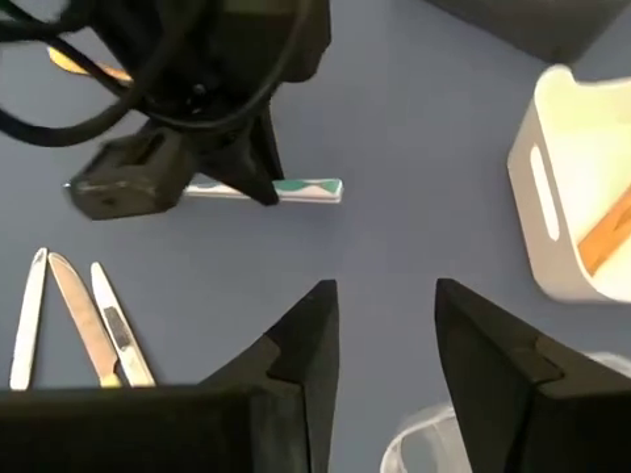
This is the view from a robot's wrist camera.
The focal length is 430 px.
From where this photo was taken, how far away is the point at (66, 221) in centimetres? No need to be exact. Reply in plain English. Around 35 centimeters.
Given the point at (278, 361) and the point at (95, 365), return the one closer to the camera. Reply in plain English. I'd say the point at (278, 361).
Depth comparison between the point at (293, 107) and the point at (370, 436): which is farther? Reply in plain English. the point at (293, 107)
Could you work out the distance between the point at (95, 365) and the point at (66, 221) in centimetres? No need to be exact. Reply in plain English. Around 12 centimeters, point to point.
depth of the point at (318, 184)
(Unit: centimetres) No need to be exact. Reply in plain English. Estimated at 29 centimeters.
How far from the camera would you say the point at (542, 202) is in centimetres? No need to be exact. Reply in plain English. It's 25 centimeters away.
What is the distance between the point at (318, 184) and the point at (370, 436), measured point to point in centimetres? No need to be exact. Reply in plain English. They're about 17 centimeters apart.
